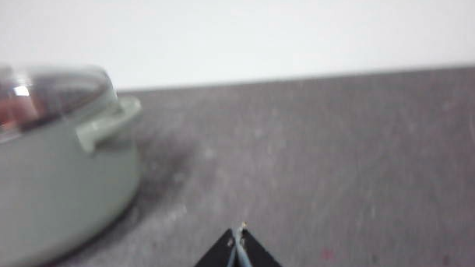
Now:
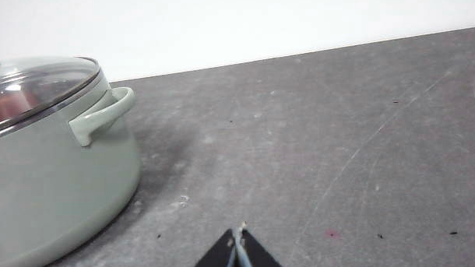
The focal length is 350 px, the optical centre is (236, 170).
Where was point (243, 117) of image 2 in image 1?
[244, 135]
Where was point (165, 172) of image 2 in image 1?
[164, 183]
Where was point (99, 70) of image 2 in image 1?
[107, 81]
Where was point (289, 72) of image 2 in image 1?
[291, 95]
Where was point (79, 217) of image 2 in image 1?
[77, 221]
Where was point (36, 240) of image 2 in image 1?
[33, 241]
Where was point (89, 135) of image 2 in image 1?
[95, 144]
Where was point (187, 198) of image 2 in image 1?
[185, 209]
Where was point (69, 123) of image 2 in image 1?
[76, 131]
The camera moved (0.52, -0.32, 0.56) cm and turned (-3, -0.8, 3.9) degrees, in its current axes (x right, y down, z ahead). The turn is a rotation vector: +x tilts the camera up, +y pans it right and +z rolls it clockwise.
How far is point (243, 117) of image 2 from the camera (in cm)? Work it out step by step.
Match in image 1: (244, 135)
Lens distortion: small
Without the rotation = (244, 135) rotated by (3, 0.8, -3.9) degrees = (246, 116)
Disparity in x = 246 - 243 = 3 px, too small to triangulate
Depth ~ 52.2 cm
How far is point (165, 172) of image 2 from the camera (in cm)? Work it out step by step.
Match in image 1: (164, 183)
Lens distortion: small
Without the rotation = (164, 183) rotated by (3, 0.8, -3.9) degrees = (170, 169)
Disparity in x = 170 - 165 = 5 px, too small to triangulate
Depth ~ 43.3 cm
